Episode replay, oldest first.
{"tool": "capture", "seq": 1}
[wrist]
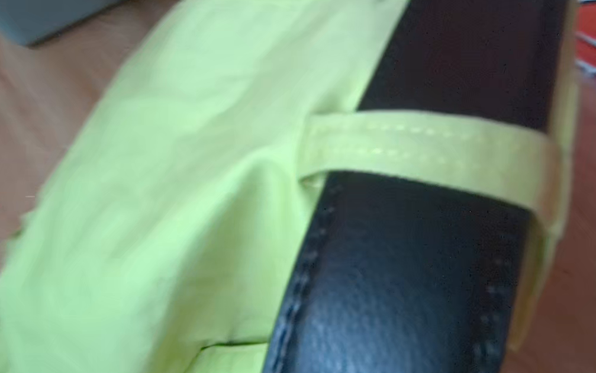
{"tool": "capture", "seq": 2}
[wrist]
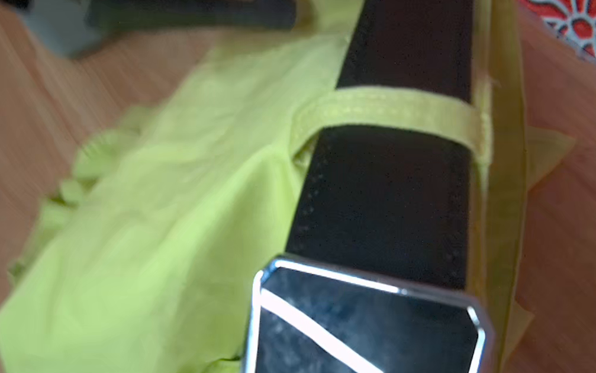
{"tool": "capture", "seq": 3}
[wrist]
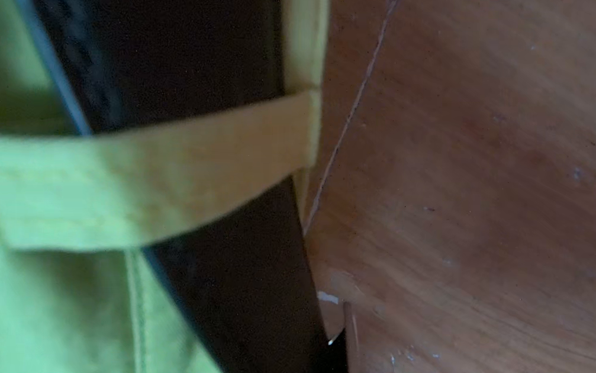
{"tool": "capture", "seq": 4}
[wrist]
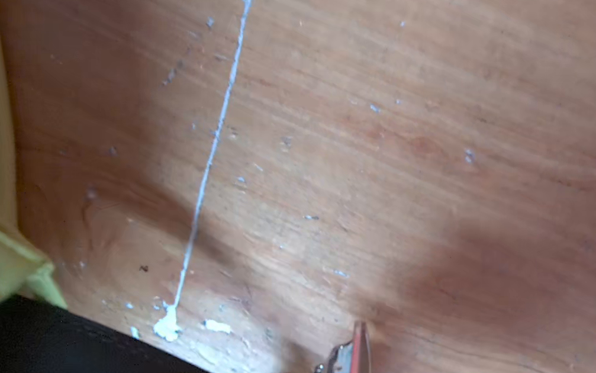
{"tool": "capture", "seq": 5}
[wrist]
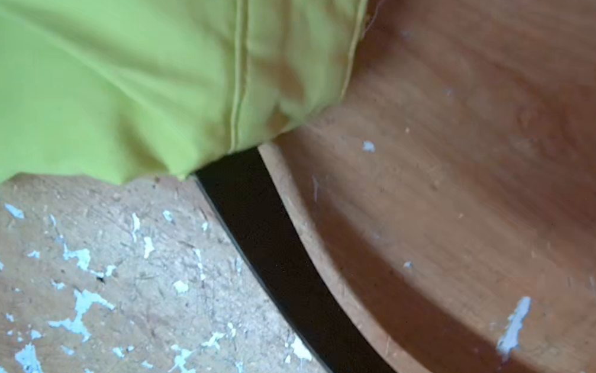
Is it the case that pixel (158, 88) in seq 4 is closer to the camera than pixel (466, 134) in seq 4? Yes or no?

no

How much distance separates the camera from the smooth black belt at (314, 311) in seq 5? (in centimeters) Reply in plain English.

The camera is separated from the smooth black belt at (314, 311) in seq 5 by 15.6 centimeters.

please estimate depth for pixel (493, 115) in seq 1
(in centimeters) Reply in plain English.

Pixel (493, 115) in seq 1 is at a depth of 8.0 centimeters.

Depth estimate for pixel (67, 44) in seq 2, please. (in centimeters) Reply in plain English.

Pixel (67, 44) in seq 2 is at a depth of 44.6 centimeters.

